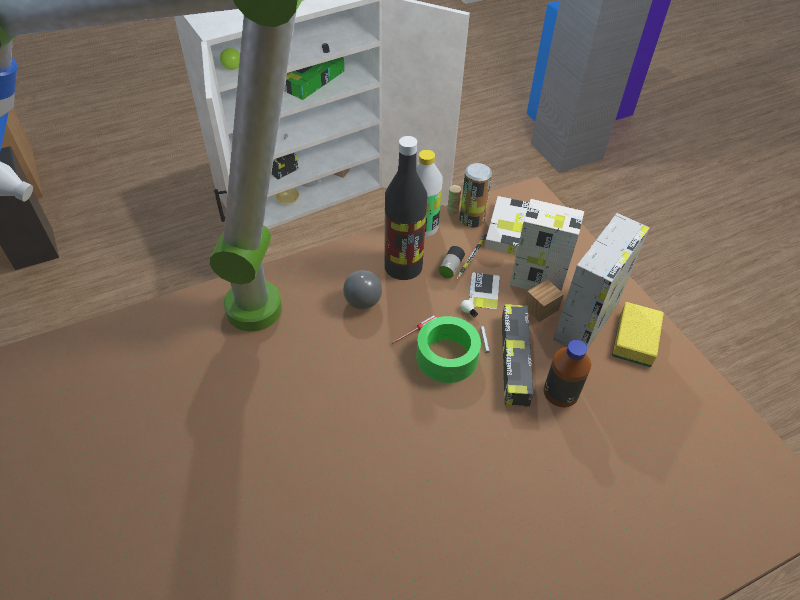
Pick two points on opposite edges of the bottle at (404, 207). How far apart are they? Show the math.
Physical size: about 7.3 cm
Edges: (385, 207), (426, 208)
Size in the image = sqrt((426 - 385)^2 + (208 - 207)^2) = 41 px
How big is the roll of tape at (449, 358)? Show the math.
Physical size: about 11.9 cm
Edges: (449, 316), (449, 382)
Size in the image = 382 - 316 = 66 px
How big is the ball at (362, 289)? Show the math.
Physical size: about 6.9 cm
Edges: (362, 270), (362, 308)
Size in the image = 308 - 270 = 38 px
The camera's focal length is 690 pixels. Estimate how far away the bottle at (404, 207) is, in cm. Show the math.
Distance = focal length * physical size / size in the image = 690 * 7.3 / 41 = 122.9 cm
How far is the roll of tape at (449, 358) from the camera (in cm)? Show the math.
Distance = focal length * physical size / size in the image = 690 * 11.9 / 66 = 124.4 cm
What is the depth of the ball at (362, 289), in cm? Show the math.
Distance = focal length * physical size / size in the image = 690 * 6.9 / 38 = 125.3 cm
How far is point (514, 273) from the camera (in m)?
1.307
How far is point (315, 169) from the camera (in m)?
2.373
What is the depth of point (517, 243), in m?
1.372
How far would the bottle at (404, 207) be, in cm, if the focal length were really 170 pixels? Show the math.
Distance = focal length * physical size / size in the image = 170 * 7.3 / 41 = 30.3 cm
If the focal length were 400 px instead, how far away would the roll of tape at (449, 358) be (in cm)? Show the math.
Distance = focal length * physical size / size in the image = 400 * 11.9 / 66 = 72.1 cm
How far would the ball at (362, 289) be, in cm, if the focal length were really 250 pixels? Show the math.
Distance = focal length * physical size / size in the image = 250 * 6.9 / 38 = 45.4 cm
